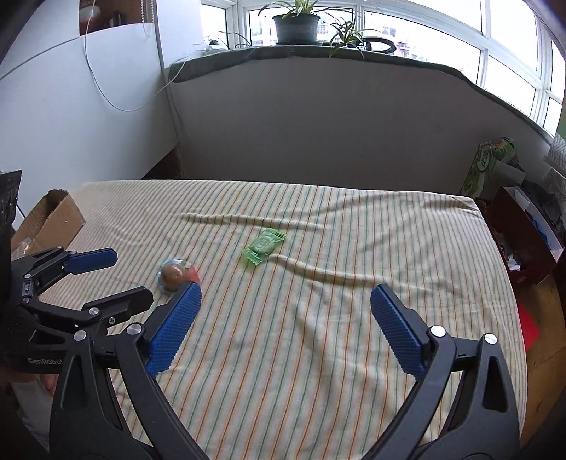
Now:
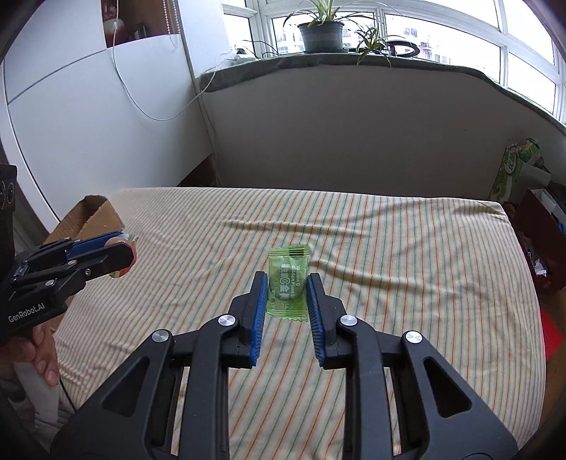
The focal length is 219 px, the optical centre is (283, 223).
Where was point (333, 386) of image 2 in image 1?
[297, 391]
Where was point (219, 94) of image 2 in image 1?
[187, 84]
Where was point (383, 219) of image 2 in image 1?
[348, 212]
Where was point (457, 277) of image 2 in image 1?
[428, 274]
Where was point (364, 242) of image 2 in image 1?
[327, 236]
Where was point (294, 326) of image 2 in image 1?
[252, 326]
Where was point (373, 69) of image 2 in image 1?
[346, 62]
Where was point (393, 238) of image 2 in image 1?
[359, 232]
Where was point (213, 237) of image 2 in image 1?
[170, 231]
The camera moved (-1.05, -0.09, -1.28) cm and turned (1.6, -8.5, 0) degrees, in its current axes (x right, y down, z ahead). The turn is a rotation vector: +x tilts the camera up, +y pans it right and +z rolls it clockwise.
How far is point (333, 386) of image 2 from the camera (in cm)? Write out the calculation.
In image 1: (297, 391)
Lens distortion: too large to triangulate
Estimated depth: about 12.9 cm
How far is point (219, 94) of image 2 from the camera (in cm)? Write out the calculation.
In image 1: (187, 84)
Lens distortion: too large to triangulate
Estimated depth: about 63.8 cm
